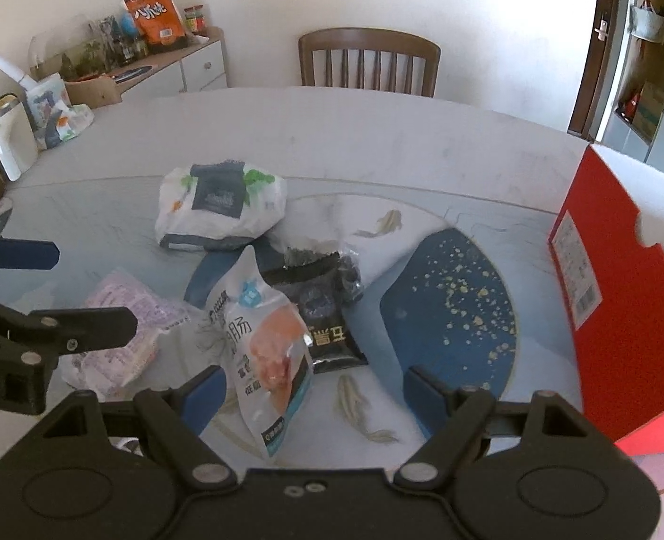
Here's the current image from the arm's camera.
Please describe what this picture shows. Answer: A black gripper reaches over a patterned table holding several plastic packages and a red box, with a wooden chair and a cluttered cabinet in the background.
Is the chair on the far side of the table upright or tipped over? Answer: Upright
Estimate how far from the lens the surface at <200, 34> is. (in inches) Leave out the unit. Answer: 36.9
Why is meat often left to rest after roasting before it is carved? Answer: Resting helps the meat retain its juices when it is carved.
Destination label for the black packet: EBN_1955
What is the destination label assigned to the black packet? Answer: EBN_1955
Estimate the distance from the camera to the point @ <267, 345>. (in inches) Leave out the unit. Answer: 7.2
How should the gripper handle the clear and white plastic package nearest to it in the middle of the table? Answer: It should grasp the package gently, so that the soft plastic is not torn or its contents crushed.
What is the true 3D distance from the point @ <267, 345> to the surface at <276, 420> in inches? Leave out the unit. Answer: 1.6
